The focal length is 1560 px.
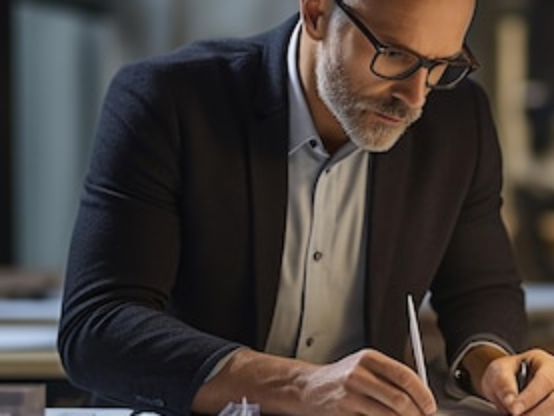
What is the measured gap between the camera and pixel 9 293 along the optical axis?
19.9ft

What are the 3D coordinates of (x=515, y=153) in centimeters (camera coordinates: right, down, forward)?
(150, -35, 973)

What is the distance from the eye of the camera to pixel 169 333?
8.66 feet

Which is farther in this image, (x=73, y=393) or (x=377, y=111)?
(x=73, y=393)

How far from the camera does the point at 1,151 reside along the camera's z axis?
7357mm

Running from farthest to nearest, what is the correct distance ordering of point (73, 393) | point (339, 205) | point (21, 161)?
point (21, 161), point (73, 393), point (339, 205)

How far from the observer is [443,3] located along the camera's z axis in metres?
2.67

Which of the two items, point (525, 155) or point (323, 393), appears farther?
point (525, 155)

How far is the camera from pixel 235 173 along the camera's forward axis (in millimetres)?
2925

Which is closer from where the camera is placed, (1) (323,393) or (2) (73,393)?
(1) (323,393)

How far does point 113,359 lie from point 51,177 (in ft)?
21.1

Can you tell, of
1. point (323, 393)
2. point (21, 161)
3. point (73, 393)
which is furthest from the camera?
point (21, 161)

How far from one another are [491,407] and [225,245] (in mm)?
578

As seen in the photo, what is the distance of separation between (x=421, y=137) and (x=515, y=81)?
672cm

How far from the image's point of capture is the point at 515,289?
3233mm

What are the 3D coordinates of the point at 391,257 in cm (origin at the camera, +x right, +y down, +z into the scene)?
(22, 10, 303)

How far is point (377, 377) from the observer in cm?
245

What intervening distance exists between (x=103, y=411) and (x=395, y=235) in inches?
25.8

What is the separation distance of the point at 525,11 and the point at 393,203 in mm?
6810

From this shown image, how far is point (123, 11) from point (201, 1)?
51 centimetres

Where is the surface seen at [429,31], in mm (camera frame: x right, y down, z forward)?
(261, -304, 2668)

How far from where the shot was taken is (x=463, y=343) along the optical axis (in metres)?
3.07

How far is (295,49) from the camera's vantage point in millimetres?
3057
